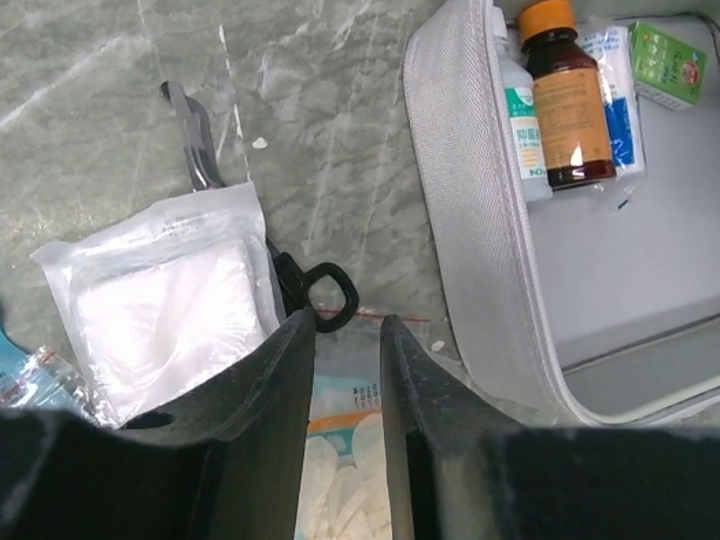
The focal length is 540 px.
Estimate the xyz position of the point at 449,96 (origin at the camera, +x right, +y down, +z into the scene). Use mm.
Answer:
(41, -81, 247)

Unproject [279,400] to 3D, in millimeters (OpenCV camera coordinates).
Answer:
(-15, 24, 97)

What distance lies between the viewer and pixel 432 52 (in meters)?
0.258

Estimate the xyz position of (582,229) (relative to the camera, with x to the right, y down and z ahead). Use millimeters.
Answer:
(133, -24, 318)

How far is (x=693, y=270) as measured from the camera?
1.132 ft

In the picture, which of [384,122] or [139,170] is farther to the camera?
[384,122]

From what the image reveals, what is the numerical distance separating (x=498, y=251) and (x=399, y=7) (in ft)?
0.508

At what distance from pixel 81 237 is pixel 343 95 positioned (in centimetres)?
14.6

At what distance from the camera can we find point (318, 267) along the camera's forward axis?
273mm

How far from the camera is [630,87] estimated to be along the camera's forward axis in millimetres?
295

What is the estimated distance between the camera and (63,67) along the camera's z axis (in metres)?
0.241

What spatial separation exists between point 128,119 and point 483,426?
0.234 meters

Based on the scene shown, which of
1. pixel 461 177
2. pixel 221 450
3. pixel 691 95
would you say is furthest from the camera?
pixel 691 95

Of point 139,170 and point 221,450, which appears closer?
point 221,450

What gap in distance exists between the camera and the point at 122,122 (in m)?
0.248

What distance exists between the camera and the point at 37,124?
0.238 m

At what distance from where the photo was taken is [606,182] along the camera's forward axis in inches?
12.18

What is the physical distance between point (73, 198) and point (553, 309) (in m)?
0.257

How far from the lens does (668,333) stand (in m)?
0.337

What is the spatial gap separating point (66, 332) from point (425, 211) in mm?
186

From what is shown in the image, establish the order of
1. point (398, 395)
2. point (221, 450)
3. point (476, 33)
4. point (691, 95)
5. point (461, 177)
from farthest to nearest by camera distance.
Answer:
point (691, 95) → point (461, 177) → point (476, 33) → point (398, 395) → point (221, 450)

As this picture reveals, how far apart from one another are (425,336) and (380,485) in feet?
0.262

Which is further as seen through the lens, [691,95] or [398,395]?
[691,95]
